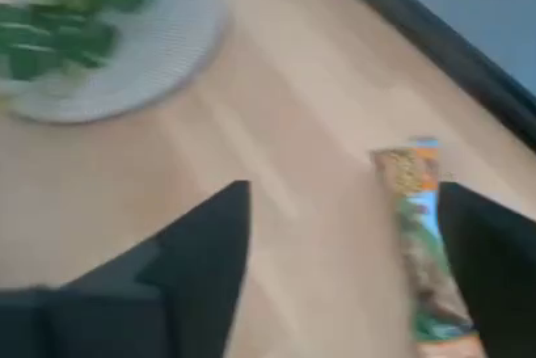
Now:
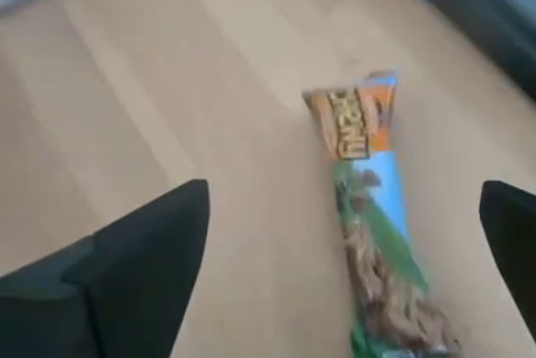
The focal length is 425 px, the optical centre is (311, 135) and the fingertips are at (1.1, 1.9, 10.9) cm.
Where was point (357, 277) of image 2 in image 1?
[415, 275]
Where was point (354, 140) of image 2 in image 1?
[413, 185]
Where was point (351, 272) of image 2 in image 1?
[410, 272]
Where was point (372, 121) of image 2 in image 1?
[424, 172]
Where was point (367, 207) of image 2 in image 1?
[420, 228]
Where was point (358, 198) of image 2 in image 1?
[414, 222]
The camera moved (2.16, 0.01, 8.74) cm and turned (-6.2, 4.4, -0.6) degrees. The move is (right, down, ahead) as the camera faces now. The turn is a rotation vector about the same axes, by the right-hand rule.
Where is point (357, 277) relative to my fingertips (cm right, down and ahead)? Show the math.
In image 1: (415, 275)
Lens distortion: small
Without the rotation = (415, 275) rotated by (6.2, -4.4, 0.6) degrees = (377, 225)
Parallax in y = 225 - 277 = -52 px
Pixels from centre = 225 - 135 = 90 px
Depth = (focal length · move down - pixels from centre · move ahead) / parallax = (425 · 0.01 - 90 · 8.74) / (-52) = (4.25 - 786.6) / (-52) = -782.35 / (-52) = 15.0 cm
Right of the camera = (x - centre x) · depth / focal length = (357 - 311) · 15.0 / 425 = 1.6 cm
Down from the camera = (y - centre y) · depth / focal length = (277 - 135) · 15.0 / 425 = 5.0 cm
From the fingertips = (right, down, depth) - fingertips = (1.6, 5.0, 15.0) - (1.1, 1.9, 10.9) = (0.5, 3.1, 4.1) cm
Between the fingers? no
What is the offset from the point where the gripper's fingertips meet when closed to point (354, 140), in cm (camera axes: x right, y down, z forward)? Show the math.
In image 1: (413, 185)
Lens distortion: small, but the shift is too small to rely on once the turn is undone
Estimated depth ≈ 16.7 cm
Right of the camera = (x - centre x) · depth / focal length = (354 - 311) · 16.7 / 425 = 1.7 cm
Down from the camera = (y - centre y) · depth / focal length = (140 - 135) · 16.7 / 425 = 0.2 cm
From the fingertips = (right, down, depth) - fingertips = (1.7, 0.2, 16.7) - (1.1, 1.9, 10.9) = (0.6, -1.7, 5.8) cm
Between the fingers? no
